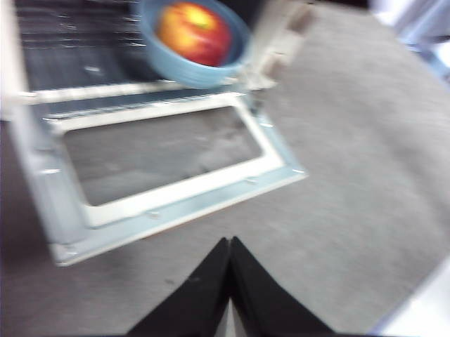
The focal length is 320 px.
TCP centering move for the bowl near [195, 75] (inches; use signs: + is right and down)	[-2, -2]
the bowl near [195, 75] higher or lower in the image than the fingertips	higher
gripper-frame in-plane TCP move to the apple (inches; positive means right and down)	[-2, -4]
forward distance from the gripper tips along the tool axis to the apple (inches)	11
